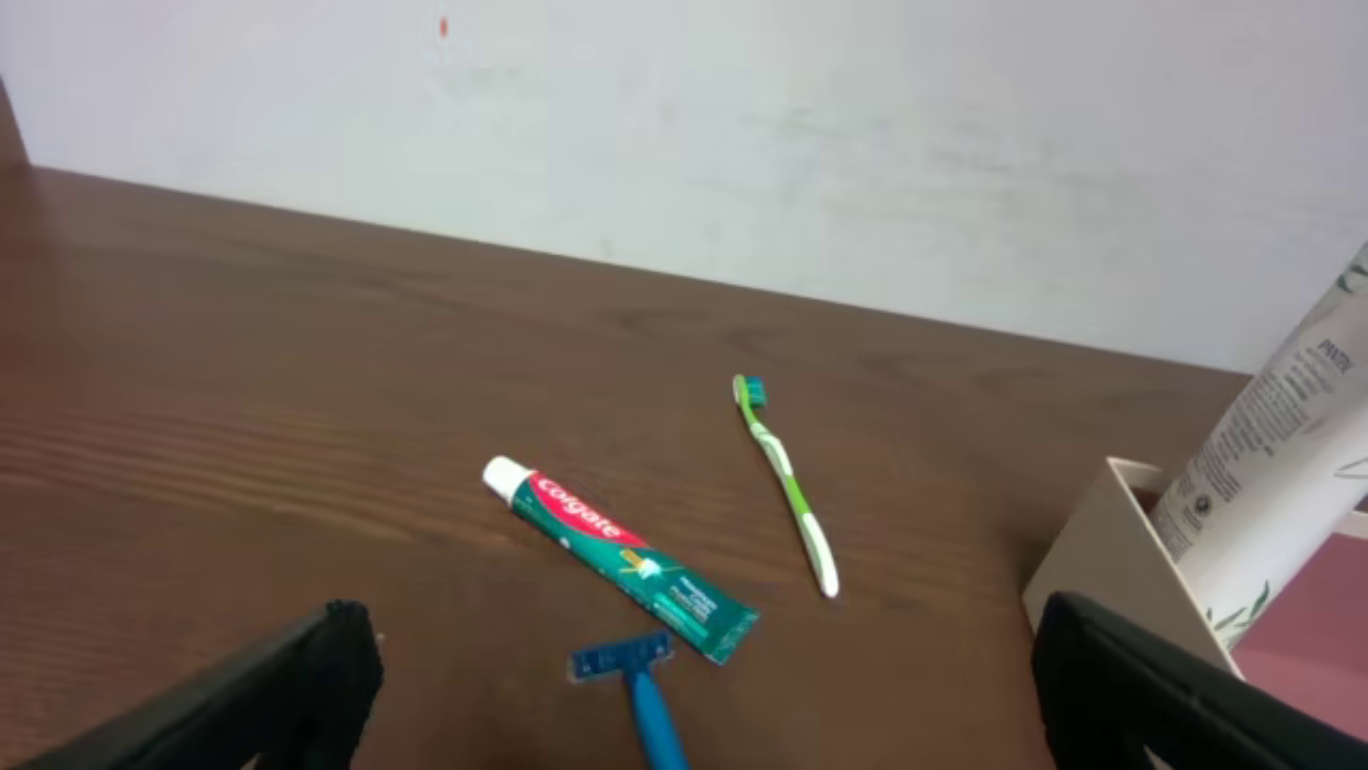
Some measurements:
Between the green toothbrush located at x=749, y=388 and the blue razor located at x=629, y=655, the one that lies farther from the camera is the green toothbrush.
A ruler laid along the toothpaste tube located at x=710, y=619 would read about 0.144 metres.
Width-wise, the toothpaste tube located at x=710, y=619 comes in at 0.022 metres.
The z-distance from the camera to the toothpaste tube located at x=710, y=619 is 0.292 metres.
The direct distance between the green toothbrush located at x=749, y=388 and the blue razor located at x=629, y=655 works out to 0.213 metres.
